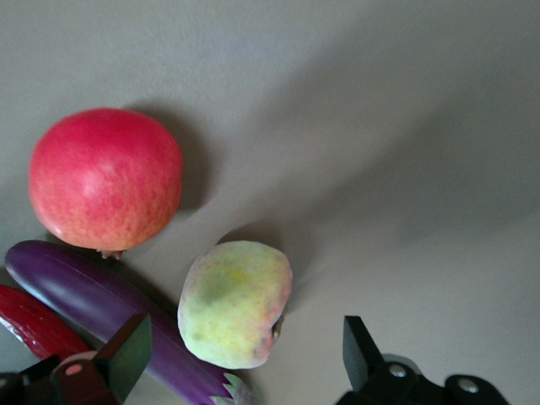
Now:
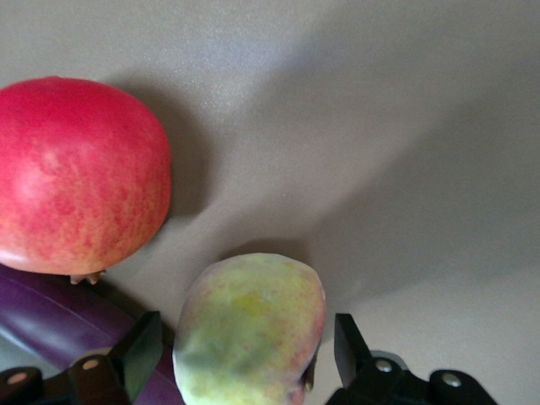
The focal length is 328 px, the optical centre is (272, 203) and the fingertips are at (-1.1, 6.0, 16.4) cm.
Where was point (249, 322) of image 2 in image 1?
[237, 287]
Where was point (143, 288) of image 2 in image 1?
[149, 266]
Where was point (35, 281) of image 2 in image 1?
[66, 257]
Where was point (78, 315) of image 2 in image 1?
[100, 284]
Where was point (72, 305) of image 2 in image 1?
[95, 276]
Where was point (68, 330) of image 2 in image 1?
[91, 295]
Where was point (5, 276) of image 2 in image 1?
[40, 251]
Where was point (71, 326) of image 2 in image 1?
[94, 292]
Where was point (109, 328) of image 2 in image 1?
[123, 295]
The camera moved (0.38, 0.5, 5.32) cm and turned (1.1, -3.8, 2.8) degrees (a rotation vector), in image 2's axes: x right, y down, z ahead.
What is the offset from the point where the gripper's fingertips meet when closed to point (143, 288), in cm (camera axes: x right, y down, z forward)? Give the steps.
Match in image 1: (149, 266)
Lens distortion: small
Corrected for the turn = (149, 266) rotated by (-1.1, 3.8, -2.8) degrees = (176, 276)
Disparity in x = 176 - 143 = 33 px
Pixels from centre = 176 - 272 = -96 px
Depth = (focal length * move right - pixels from centre * move ahead) / disparity = (328 * 0.38 - (-96) * 5.32) / 33 = (124.64 - (-510.72)) / 33 = 635.36 / 33 = 19.3 cm
Right of the camera = (x - centre x) * depth / focal length = (143 - 272) * 19.3 / 328 = -7.6 cm
Down from the camera = (y - centre y) * depth / focal length = (288 - 203) * 19.3 / 328 = 5.0 cm
Offset = (right, down, depth) - fingertips = (-7.6, 5.0, 19.3) - (-1.1, 6.0, 16.4) = (-6.5, -1.0, 2.9) cm
If I closed now, would that point be between the fingertips? no
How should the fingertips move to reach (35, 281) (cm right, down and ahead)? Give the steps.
Match in image 1: (66, 257)
Lens distortion: small
Corrected for the turn = (66, 257) rotated by (-1.1, 3.8, -2.8) degrees = (97, 270)
Disparity in x = 97 - 35 = 62 px
Pixels from centre = 97 - 272 = -175 px
Depth = (focal length * move right - pixels from centre * move ahead) / disparity = (328 * 0.38 - (-175) * 5.32) / 62 = (124.64 - (-931)) / 62 = 1055.64 / 62 = 17.0 cm
Right of the camera = (x - centre x) * depth / focal length = (35 - 272) * 17.0 / 328 = -12.3 cm
Down from the camera = (y - centre y) * depth / focal length = (281 - 203) * 17.0 / 328 = 4.0 cm
Offset = (right, down, depth) - fingertips = (-12.3, 4.0, 17.0) - (-1.1, 6.0, 16.4) = (-11.2, -2.0, 0.6) cm
If I closed now, would that point be between the fingertips? no
